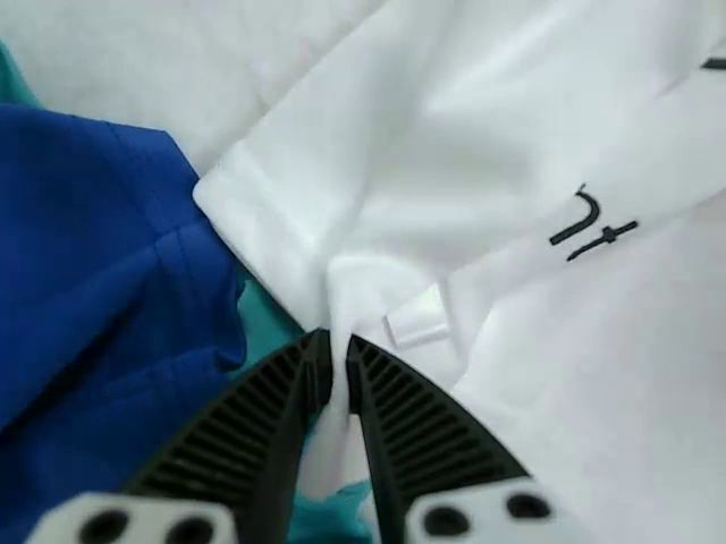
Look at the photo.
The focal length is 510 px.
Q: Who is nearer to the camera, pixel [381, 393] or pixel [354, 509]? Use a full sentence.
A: Between pixel [381, 393] and pixel [354, 509], the one more in the foreground is pixel [381, 393].
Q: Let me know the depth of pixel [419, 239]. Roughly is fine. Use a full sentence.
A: Pixel [419, 239] has a depth from the camera of 0.13m.
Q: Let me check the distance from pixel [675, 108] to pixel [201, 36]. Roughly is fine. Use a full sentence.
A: Between pixel [675, 108] and pixel [201, 36], the distance is 0.13m.
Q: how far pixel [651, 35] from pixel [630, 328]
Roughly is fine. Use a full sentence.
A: Going straight from pixel [651, 35] to pixel [630, 328] covers 0.08m.
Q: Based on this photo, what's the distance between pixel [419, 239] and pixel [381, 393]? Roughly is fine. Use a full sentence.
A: The distance separating pixel [419, 239] and pixel [381, 393] is roughly 0.04m.
